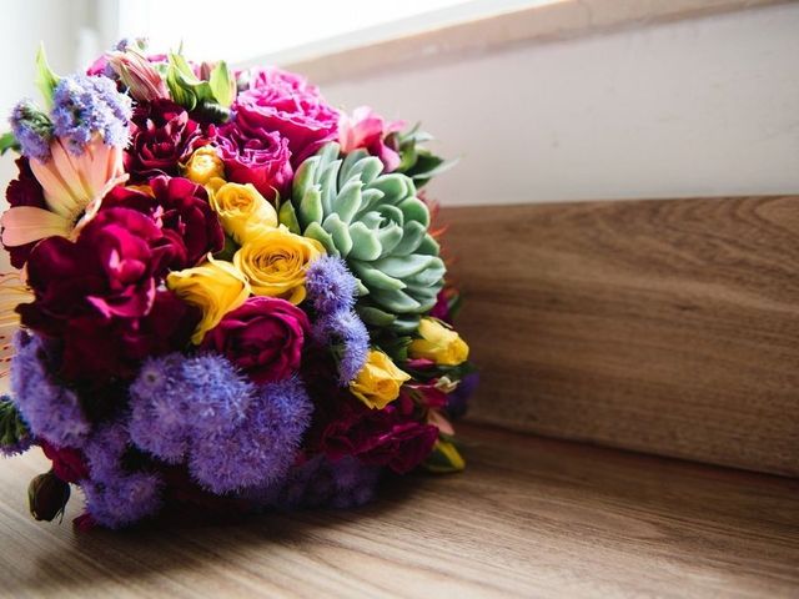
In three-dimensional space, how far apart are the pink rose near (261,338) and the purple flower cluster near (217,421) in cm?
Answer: 4.1 cm
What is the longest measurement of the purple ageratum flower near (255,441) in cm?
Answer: 6.2 cm
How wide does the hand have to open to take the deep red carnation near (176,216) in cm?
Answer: 5.4 cm
